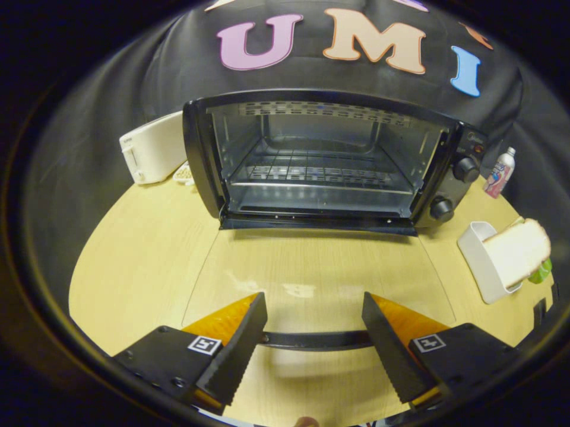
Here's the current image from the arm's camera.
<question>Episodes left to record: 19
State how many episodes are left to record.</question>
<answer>There are 19 episodes left to record.</answer>
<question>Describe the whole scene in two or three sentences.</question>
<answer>A black toaster oven with its door open sits on a pale wood surface in front of dark draped material with colourful letters on it. A white appliance stands to the left, while a bottle and a white container with something bread-like are on the right. Two gripper jaws with orange and black parts extend into the lower part of the view.</answer>
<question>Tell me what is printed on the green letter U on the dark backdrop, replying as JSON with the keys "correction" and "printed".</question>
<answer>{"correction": "The letter U is pinkish purple, not green.", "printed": "nothing clearly visible"}</answer>
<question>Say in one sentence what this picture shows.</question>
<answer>A gripper's two jaws reach over a light wooden surface toward an open black toaster oven, with a few small items on either side.</answer>
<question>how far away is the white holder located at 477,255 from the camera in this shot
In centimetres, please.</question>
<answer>16.8 cm.</answer>
